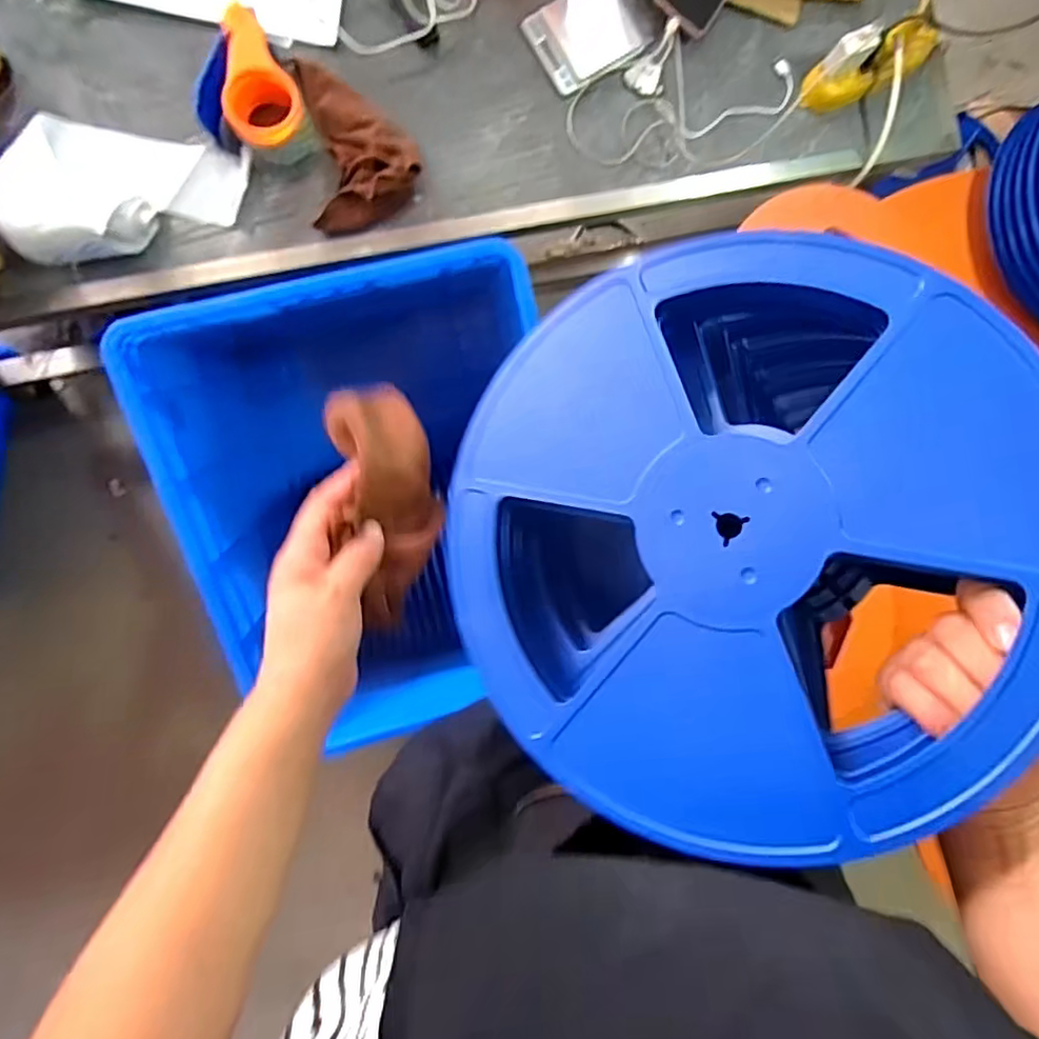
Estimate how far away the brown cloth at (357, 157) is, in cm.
77.1
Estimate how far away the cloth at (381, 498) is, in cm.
42.2
